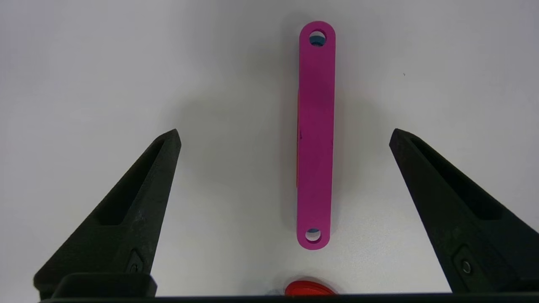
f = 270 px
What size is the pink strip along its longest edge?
13.0 centimeters
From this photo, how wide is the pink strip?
2.0 centimeters
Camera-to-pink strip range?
14.9 centimeters
